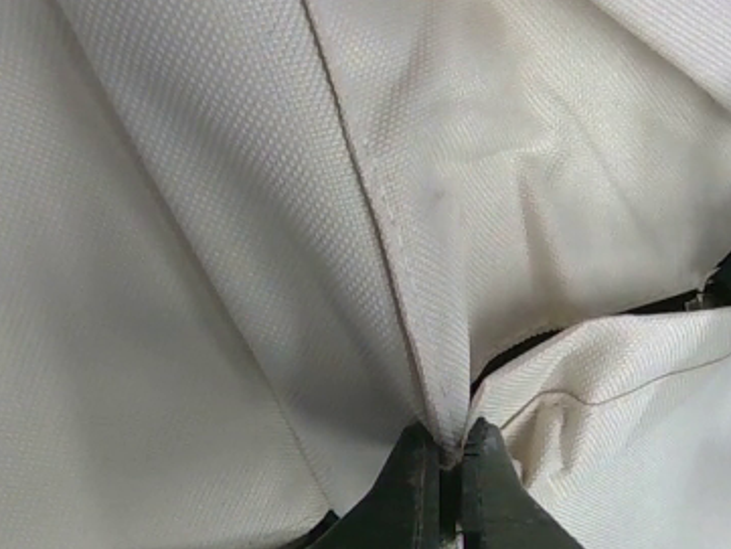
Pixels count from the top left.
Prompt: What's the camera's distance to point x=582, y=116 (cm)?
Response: About 20.0 cm.

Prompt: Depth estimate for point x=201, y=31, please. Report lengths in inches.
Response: Maybe 4.9 in.

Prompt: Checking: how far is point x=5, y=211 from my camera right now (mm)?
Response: Roughly 150 mm from the viewpoint.

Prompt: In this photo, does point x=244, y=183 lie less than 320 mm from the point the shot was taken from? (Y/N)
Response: Y

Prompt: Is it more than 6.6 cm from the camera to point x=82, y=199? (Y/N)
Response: Y

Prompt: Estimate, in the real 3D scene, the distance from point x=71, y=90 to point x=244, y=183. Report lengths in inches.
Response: ~1.6 in

